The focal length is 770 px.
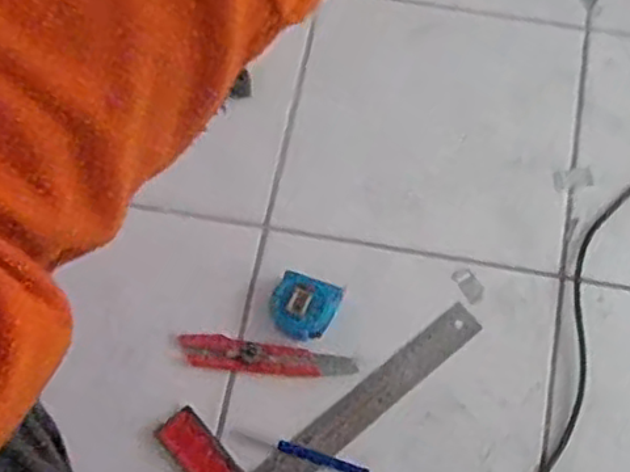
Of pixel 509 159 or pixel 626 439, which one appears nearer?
pixel 626 439

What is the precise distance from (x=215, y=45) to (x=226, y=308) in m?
0.505

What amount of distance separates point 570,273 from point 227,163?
35.9cm

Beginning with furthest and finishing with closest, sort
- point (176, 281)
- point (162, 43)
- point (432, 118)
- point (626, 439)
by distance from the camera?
point (432, 118), point (176, 281), point (626, 439), point (162, 43)

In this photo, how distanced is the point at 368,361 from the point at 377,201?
17.3 centimetres

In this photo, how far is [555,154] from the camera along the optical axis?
0.810m

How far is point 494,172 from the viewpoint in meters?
0.810

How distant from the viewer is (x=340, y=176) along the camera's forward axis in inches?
31.89

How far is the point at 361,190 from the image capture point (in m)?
0.805

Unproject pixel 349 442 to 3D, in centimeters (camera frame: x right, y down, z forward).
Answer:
(3.2, 18.9, 68.9)

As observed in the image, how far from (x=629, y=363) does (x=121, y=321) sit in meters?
0.474

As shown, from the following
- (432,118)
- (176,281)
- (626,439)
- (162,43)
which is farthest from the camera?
(432,118)

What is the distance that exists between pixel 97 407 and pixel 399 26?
510mm

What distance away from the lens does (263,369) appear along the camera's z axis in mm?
723

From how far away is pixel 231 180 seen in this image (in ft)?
2.610

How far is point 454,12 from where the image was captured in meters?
0.888

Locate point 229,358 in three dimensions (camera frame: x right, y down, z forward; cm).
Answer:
(-8.0, 11.7, 72.7)

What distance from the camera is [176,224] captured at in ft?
2.505

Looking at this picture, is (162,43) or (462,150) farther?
(462,150)

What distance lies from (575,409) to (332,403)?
22.6 centimetres

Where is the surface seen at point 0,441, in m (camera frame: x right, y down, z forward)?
(-0.118, 0.078, 0.293)

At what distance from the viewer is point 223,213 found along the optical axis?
30.70 inches

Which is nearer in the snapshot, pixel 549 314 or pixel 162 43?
pixel 162 43
